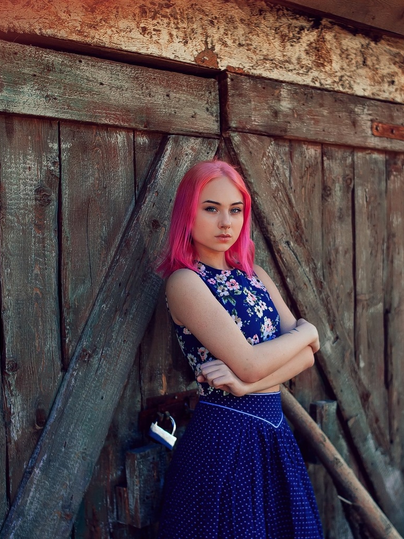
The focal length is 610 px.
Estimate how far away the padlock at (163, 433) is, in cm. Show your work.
Edge pixels: (151, 424), (176, 440)
Real size ≈ 11.6 cm
Size in the image = √((176 - 151)² + (440 - 424)²) = 30 px
Distance = focal length × real size / size in the image = 610 × 11.6 / 30 = 235.9 cm
